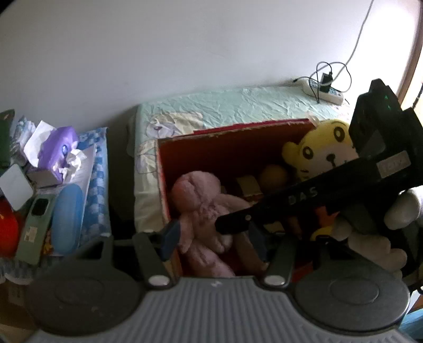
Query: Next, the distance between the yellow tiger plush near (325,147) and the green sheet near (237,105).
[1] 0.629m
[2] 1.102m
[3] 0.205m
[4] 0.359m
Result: [4]
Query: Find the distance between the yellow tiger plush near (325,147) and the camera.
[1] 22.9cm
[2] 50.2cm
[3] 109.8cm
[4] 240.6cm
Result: [1]
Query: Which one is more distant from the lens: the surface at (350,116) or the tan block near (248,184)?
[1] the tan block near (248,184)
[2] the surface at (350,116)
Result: [2]
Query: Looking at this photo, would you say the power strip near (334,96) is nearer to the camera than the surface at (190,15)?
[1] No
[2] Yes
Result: [1]
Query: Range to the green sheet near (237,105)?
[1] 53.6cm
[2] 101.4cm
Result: [1]
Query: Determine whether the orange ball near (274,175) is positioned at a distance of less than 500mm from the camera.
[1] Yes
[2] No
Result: [1]
